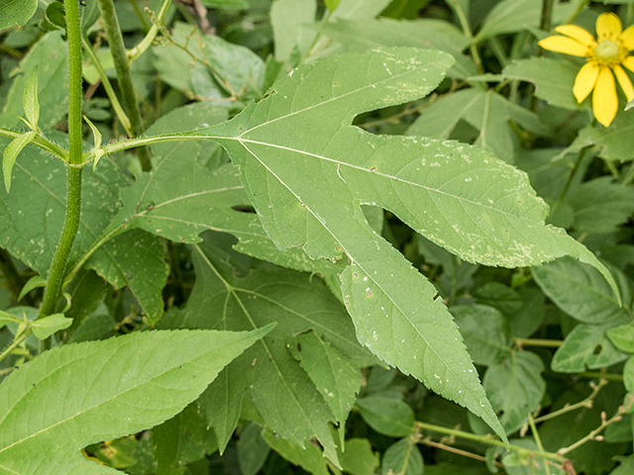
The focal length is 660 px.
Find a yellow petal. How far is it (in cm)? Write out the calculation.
Pixel: (604, 97)
Opposite edges: (604, 126), (605, 67)
Size in the image = √((605 − 604)² + (126 − 67)²) = 59 px
Actual size ≈ 2.5 cm
Depth = focal length × actual size / size in the image = 660 × 2.5 / 59 = 28.0 cm
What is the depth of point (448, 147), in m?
0.204
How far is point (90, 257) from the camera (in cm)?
24.1
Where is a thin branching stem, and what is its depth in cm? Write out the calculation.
Pixel: (488, 440)
Opposite edges: (415, 423), (564, 460)
Size in the image = √((564 − 415)² + (460 − 423)²) = 154 px
Actual size ≈ 6.9 cm
Depth = focal length × actual size / size in the image = 660 × 6.9 / 154 = 29.6 cm
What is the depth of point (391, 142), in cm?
20.4
